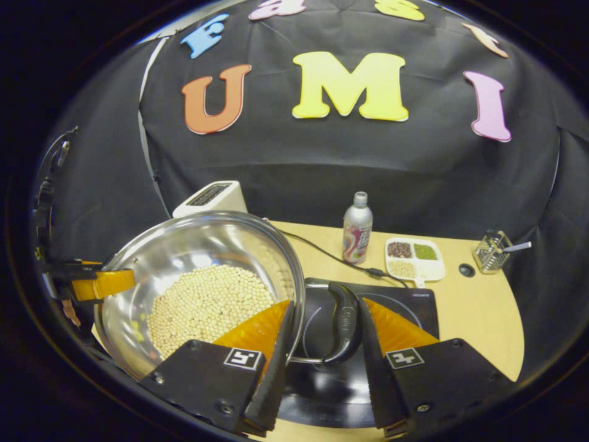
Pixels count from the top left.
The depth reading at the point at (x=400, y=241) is 49.7 cm.
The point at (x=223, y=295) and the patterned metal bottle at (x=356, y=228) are 30.6 cm apart.
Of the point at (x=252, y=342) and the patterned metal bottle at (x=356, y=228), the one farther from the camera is the patterned metal bottle at (x=356, y=228).
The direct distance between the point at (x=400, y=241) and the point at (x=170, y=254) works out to 54.3 cm.
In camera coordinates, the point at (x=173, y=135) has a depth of 66.4 cm.
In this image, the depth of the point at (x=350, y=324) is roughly 10.1 cm.
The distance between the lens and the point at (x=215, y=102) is 55.4 cm.
